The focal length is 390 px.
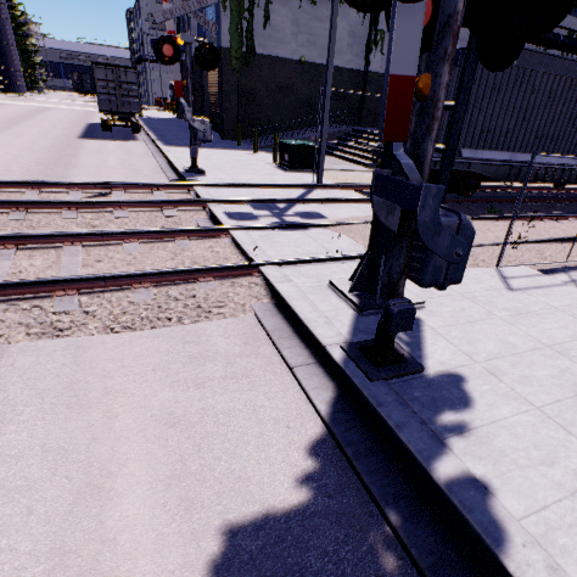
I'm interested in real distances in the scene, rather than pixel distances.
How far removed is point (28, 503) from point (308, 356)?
2.85 meters

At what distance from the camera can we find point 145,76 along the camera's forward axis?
3021 inches

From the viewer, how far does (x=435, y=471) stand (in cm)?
282

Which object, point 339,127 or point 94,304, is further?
point 339,127

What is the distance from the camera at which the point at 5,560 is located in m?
2.47

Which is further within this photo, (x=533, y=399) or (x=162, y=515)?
(x=533, y=399)

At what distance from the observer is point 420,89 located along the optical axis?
312 cm

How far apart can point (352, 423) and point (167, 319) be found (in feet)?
9.63

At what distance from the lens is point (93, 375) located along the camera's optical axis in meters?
4.22

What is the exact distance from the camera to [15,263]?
258 inches

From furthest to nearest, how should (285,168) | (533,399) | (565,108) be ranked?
1. (285,168)
2. (565,108)
3. (533,399)

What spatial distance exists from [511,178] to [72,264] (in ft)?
44.9

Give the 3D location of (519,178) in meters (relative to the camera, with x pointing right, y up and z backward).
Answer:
(8.24, 3.86, -13.59)

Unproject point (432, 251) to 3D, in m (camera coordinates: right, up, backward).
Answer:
(1.29, 0.31, -3.38)

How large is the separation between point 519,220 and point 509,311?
278 inches

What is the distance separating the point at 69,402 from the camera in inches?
151

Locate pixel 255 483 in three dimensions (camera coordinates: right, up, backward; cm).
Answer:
(-26, -158, -302)

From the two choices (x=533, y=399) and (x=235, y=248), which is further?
(x=235, y=248)

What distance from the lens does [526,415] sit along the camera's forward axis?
3487 mm

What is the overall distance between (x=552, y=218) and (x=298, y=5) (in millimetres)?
21523

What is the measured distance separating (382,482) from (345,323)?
2.32 meters

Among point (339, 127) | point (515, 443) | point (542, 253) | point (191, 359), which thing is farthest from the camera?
point (339, 127)

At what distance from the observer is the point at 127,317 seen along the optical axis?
529 cm
